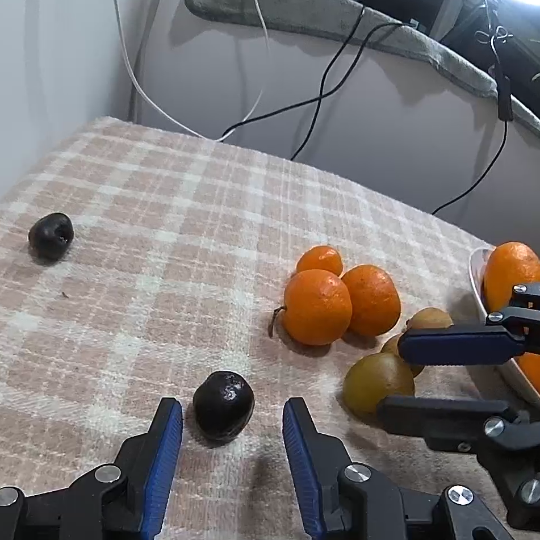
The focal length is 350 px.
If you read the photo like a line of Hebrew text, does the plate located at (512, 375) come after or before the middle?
Before
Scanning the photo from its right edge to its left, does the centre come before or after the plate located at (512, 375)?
After
